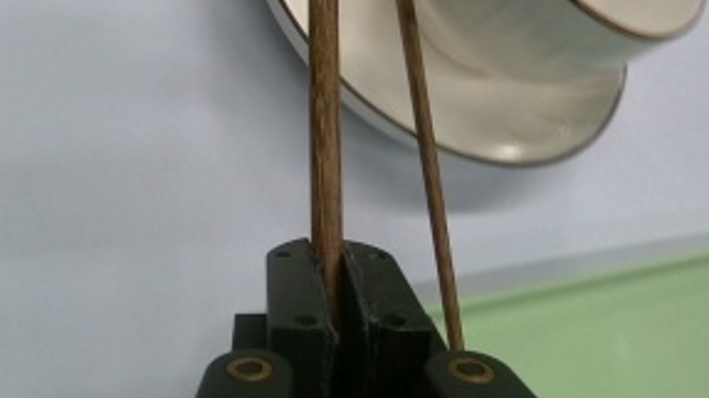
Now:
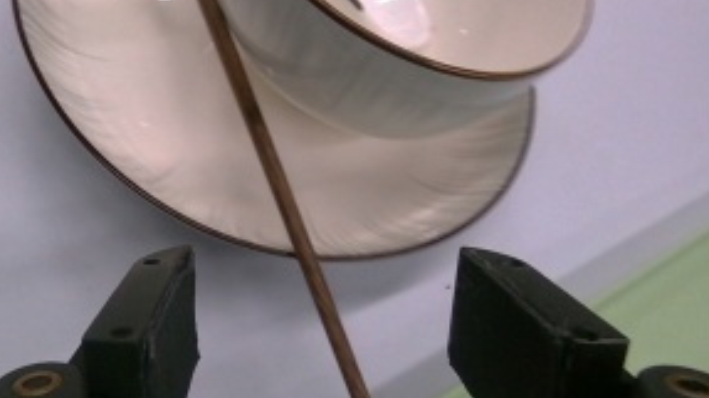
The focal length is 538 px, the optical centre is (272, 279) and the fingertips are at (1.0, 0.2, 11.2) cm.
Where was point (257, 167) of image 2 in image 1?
[400, 55]
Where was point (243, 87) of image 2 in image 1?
out of view
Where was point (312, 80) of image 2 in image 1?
out of view
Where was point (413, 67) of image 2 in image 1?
[560, 0]
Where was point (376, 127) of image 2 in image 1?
[502, 54]
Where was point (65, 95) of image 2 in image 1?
out of view
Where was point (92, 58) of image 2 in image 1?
out of view
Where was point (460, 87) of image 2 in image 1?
[587, 32]
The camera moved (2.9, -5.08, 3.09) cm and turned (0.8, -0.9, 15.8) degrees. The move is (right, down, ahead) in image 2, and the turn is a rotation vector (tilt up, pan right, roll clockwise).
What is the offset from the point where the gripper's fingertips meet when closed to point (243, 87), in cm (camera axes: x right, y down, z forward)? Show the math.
Same point in image 1: out of view, so can't triangulate
Estimated depth ≈ 18.8 cm
Right of the camera = (x − centre x) × depth ÷ focal length = (243 − 272) × 18.8 ÷ 538 = -1.0 cm
Down from the camera = (y − centre y) × depth ÷ focal length = (87 − 279) × 18.8 ÷ 538 = -6.7 cm
Offset = (right, down, depth) − fingertips = (-1.0, -6.7, 18.8) − (1.0, 0.2, 11.2) = (-2.0, -6.9, 7.6) cm
Between the fingers? no
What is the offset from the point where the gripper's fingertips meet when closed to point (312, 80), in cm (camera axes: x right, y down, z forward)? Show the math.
Same point in image 1: out of view, so can't triangulate
Estimated depth ≈ 14.6 cm
Right of the camera = (x − centre x) × depth ÷ focal length = (312 − 272) × 14.6 ÷ 538 = 1.1 cm
Down from the camera = (y − centre y) × depth ÷ focal length = (80 − 279) × 14.6 ÷ 538 = -5.4 cm
Offset = (right, down, depth) − fingertips = (1.1, -5.4, 14.6) − (1.0, 0.2, 11.2) = (0.1, -5.6, 3.4) cm
Between the fingers? no
